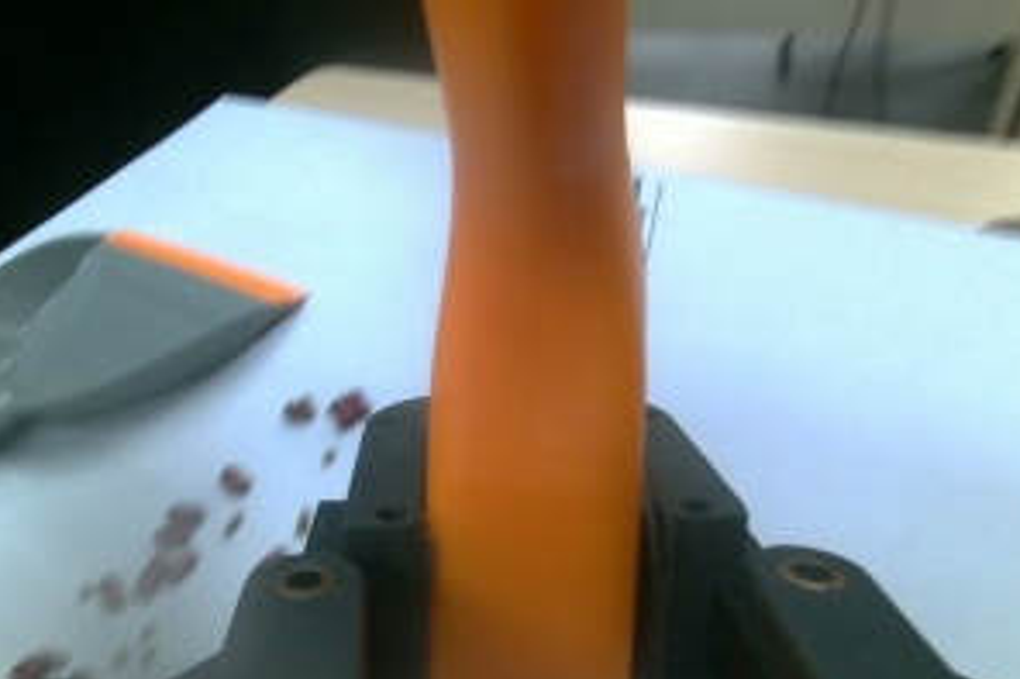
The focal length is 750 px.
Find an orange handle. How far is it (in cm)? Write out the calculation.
Pixel: (539, 349)
Edge pixels: (430, 413), (640, 413)
Apparent size = 640 - 430 = 210 px
Physical size ~ 2.2 cm
Distance from the camera = focal length * physical size / apparent size = 750 * 2.2 / 210 = 7.9 cm
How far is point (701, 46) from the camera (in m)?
1.543
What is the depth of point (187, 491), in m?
0.317
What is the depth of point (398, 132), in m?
0.491
